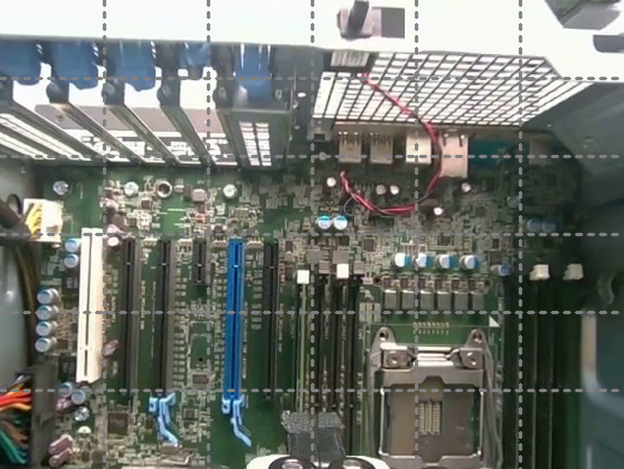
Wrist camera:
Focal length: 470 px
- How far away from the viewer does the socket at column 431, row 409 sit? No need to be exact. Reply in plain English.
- The socket at column 431, row 409 has a depth from the camera of 11 inches.
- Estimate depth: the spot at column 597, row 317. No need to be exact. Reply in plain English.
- The spot at column 597, row 317 lies at roughly 11 inches from the camera.
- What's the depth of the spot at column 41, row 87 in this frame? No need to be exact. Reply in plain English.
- Looking through the camera, the spot at column 41, row 87 is about 7 inches away.
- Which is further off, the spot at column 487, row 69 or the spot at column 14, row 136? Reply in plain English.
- From the camera's viewpoint, the farther of the spot at column 487, row 69 and the spot at column 14, row 136 is the spot at column 14, row 136.
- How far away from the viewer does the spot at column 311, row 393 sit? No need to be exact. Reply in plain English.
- The distance between the camera and the spot at column 311, row 393 comes out to 11 inches.
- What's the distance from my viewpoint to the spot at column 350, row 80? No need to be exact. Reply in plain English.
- The camera sees the spot at column 350, row 80 at a depth of 8 inches.
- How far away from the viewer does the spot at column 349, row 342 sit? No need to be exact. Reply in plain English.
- The depth at the spot at column 349, row 342 is 11 inches.
